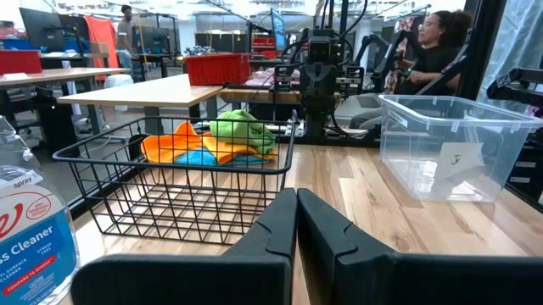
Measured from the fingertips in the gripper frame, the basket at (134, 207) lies 23.9 cm to the left, 17.9 cm down and 29.3 cm forward.
